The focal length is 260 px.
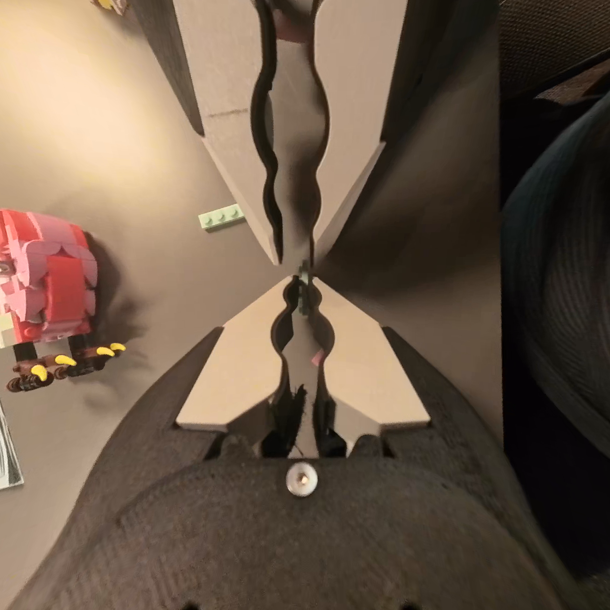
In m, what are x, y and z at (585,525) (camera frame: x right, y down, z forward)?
(0.237, 0.186, 0.216)

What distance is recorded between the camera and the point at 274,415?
0.070 m

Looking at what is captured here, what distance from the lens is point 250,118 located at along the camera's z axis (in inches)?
3.51

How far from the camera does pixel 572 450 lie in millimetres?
216

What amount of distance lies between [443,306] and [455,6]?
0.173m

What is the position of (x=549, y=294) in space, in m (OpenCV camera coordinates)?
(0.163, -0.007, 0.171)

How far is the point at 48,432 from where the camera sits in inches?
6.35

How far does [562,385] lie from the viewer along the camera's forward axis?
0.611ft

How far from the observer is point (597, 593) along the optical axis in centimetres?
28.4

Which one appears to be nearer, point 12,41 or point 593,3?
point 12,41

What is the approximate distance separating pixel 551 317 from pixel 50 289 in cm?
29.8

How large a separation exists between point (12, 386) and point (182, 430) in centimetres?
14.2

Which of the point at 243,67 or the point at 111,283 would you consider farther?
the point at 111,283

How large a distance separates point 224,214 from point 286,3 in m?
0.092

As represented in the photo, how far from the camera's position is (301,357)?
6.16 inches

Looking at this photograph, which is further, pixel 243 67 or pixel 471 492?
pixel 243 67

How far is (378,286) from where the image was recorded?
154 millimetres

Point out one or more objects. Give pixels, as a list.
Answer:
- thin pale green plate (304,284)
